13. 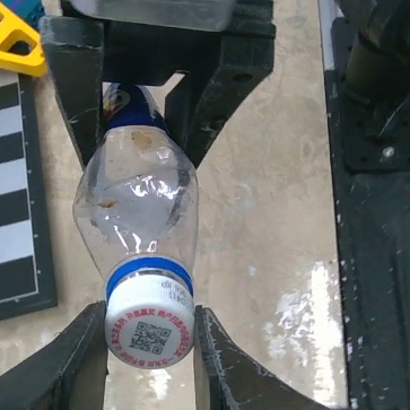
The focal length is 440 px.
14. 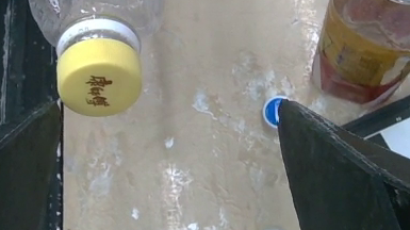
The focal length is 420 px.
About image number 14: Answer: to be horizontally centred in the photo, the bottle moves left.
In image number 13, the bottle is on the left.
